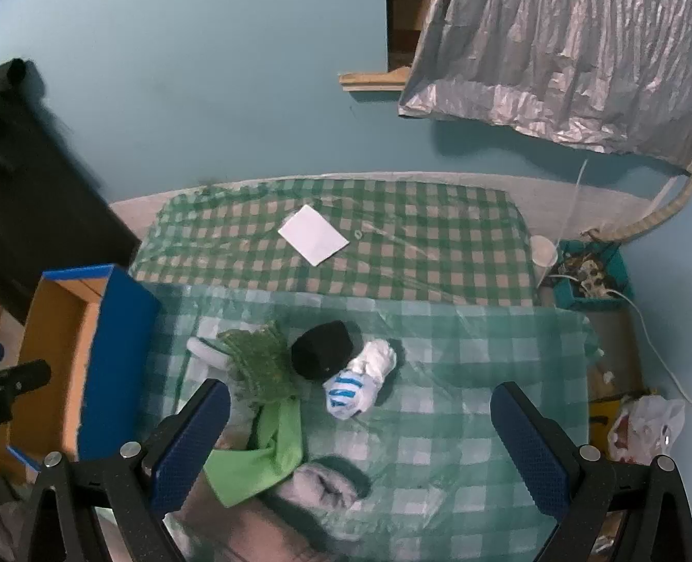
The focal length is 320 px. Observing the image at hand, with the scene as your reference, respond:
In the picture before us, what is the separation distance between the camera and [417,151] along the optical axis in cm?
79.8

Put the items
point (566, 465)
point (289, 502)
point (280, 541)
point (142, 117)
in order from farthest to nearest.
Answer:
point (142, 117)
point (289, 502)
point (280, 541)
point (566, 465)

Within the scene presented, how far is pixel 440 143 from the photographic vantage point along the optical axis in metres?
0.764

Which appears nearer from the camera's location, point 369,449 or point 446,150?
point 369,449

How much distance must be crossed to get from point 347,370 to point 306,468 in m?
0.109

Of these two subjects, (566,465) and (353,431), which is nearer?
(566,465)

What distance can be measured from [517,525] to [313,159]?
91.8 centimetres

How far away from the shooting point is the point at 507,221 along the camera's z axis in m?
0.793

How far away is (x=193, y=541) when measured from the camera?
25.7cm

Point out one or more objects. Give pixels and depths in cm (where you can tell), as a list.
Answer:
- brown-grey folded cloth (264, 544): 22.3 cm
- bright green cloth (262, 456): 28.8 cm
- black rolled sock (321, 351): 32.2 cm
- silver foil sheet (578, 49)
- green checked table (475, 353): 34.4 cm

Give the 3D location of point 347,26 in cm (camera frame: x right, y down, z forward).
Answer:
(-0.5, -52.6, 50.0)

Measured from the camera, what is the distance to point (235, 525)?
0.239m

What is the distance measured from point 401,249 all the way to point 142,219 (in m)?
1.046

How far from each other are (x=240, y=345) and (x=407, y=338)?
19.2cm

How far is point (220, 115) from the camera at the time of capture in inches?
27.98

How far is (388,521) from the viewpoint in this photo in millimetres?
265

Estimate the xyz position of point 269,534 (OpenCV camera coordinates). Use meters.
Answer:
(-0.078, 0.245, 0.229)

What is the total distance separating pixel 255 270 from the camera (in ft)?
2.783
